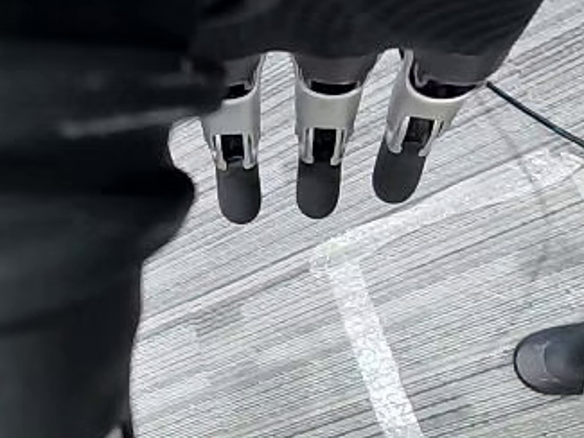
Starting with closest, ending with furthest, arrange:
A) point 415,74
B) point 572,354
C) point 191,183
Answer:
point 191,183, point 415,74, point 572,354

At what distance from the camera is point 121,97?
0.05 m

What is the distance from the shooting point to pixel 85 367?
6.0cm

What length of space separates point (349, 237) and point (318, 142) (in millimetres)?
442

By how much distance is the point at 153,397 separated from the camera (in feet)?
2.18

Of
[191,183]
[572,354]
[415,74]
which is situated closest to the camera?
[191,183]

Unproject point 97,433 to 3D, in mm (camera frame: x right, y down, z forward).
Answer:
(-24, 26, 65)

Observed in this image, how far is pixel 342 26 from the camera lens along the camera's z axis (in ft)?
0.26

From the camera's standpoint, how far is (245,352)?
2.060 ft

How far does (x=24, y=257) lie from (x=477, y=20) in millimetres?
69

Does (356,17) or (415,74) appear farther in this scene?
(415,74)

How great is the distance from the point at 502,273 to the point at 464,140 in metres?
0.14

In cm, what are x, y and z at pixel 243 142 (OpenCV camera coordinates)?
(-1.4, -2.2, 15.6)

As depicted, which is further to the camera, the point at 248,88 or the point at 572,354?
the point at 572,354

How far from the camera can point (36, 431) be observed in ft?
0.19

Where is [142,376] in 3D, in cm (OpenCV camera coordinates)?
(-18.8, 19.9, 67.3)

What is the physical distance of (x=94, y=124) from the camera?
5.0 cm

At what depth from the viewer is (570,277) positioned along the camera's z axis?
1.717 ft

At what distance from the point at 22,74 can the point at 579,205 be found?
570 millimetres

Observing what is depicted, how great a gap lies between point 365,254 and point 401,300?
6.3cm

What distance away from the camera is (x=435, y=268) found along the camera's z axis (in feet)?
1.86

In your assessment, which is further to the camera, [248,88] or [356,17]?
[248,88]

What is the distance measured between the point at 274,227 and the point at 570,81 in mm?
344
